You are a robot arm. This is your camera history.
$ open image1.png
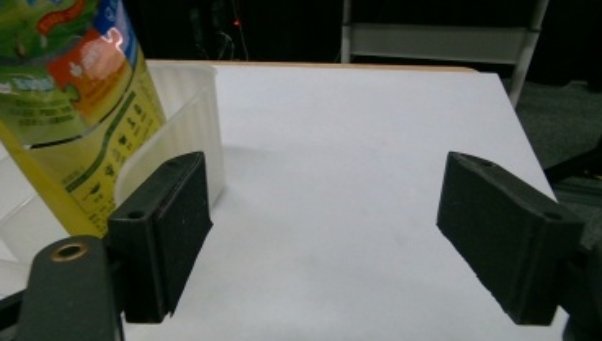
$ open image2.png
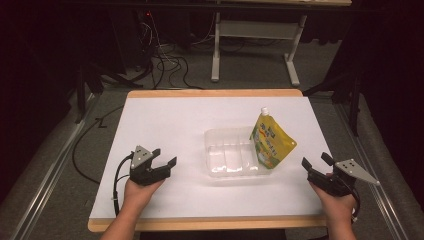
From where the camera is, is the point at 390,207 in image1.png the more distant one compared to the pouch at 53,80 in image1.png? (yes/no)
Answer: yes
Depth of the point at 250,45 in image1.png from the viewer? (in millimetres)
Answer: 1993
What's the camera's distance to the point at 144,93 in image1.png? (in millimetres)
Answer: 186
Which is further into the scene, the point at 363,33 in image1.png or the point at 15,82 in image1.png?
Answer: point at 363,33 in image1.png
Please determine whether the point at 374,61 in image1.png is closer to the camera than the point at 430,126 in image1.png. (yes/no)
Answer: no
